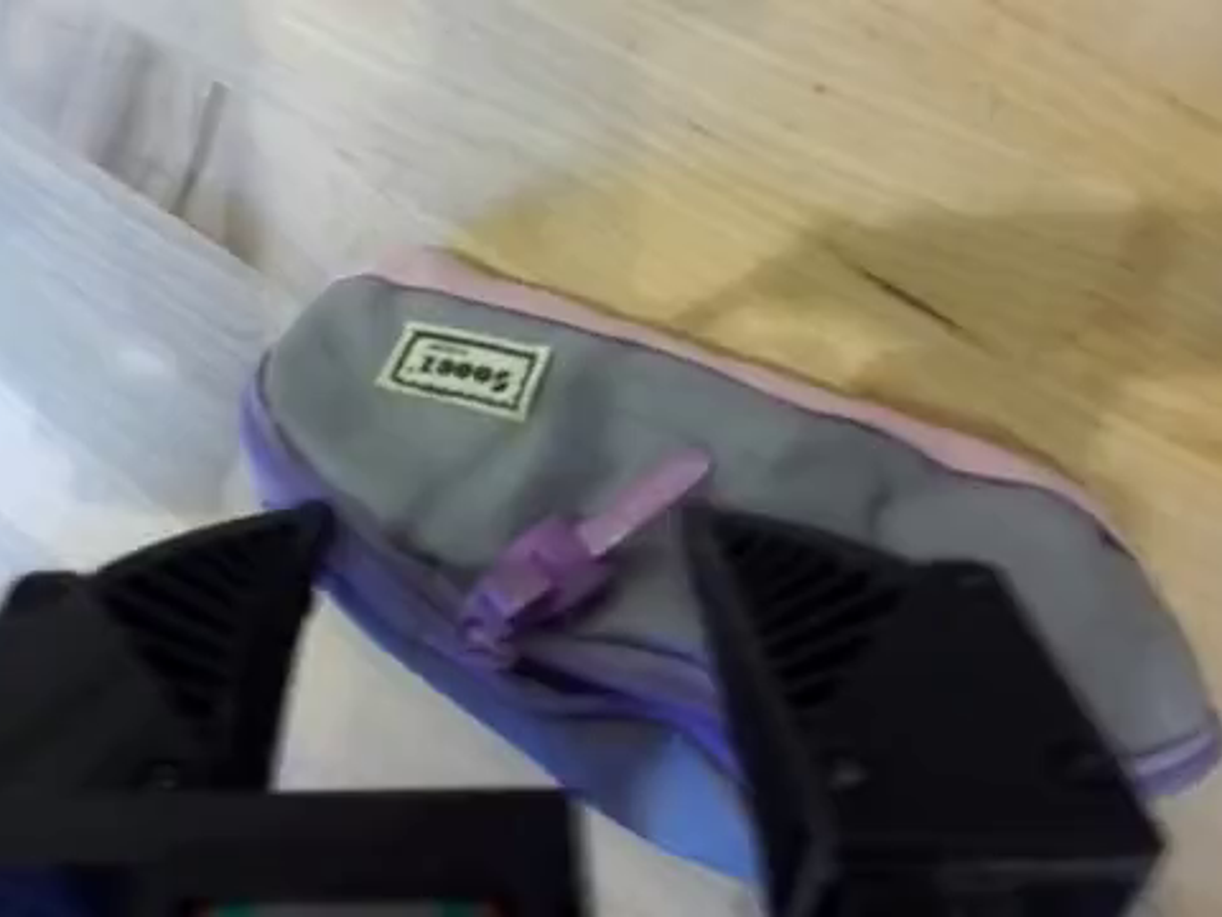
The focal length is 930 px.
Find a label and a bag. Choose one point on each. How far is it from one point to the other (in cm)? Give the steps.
Label: at (474, 370), depth ≈ 22.4 cm
Bag: at (502, 424), depth ≈ 21.6 cm
Gap across the image ≈ 1.5 cm
Depth gap = 22.4 - 21.6 = 0.8 cm
Straight-line distance = √(gap across the image² + depth gap²) = √(1.5² + 0.8²) = 1.7 cm
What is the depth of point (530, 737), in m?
0.218
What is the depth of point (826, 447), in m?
0.224
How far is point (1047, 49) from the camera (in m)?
0.223
